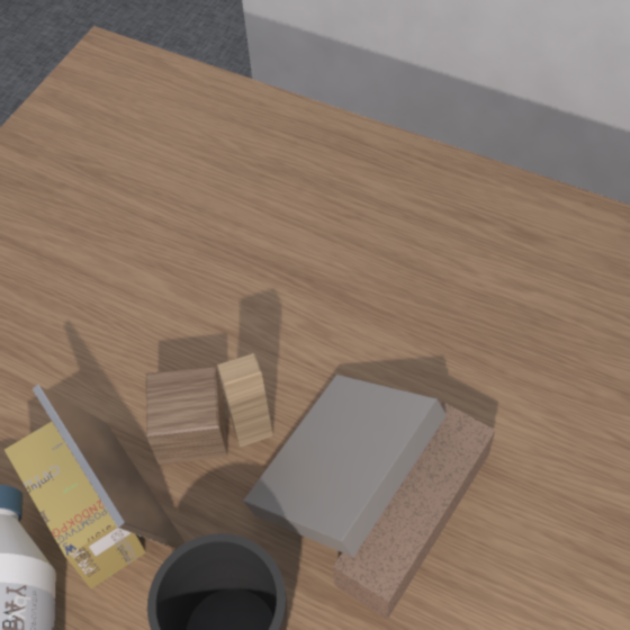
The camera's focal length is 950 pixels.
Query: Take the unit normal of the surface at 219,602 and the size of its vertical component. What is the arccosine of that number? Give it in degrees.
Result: 0
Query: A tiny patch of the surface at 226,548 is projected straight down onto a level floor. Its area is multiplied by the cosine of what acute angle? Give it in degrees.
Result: 89
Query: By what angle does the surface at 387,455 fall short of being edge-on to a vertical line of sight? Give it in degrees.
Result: 62
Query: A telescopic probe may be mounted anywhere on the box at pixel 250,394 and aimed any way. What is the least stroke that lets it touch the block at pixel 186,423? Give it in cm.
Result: 0.5
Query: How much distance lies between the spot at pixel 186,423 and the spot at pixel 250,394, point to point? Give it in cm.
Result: 4.3
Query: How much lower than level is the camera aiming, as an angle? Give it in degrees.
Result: 57
